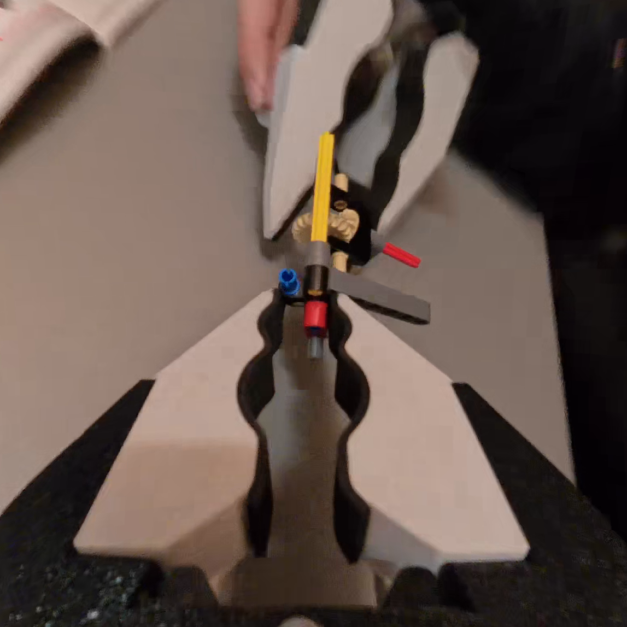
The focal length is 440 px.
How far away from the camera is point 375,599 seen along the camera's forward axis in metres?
0.15

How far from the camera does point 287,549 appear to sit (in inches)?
5.63

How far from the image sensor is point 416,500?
69 mm

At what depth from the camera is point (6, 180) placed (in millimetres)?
146

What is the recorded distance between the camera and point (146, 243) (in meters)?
0.16

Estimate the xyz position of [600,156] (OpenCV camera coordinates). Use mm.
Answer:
(188, -102, 304)

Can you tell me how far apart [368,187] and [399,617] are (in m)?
0.17

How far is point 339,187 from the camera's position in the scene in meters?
0.16

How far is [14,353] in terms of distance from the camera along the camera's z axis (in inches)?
4.94

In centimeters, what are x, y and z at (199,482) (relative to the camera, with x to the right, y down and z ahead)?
(-1.9, 2.8, 7.1)

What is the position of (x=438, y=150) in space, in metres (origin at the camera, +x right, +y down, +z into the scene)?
(0.052, -0.069, 0.194)

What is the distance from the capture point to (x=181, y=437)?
8.0 centimetres

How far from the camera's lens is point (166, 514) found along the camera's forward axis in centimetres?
6.6
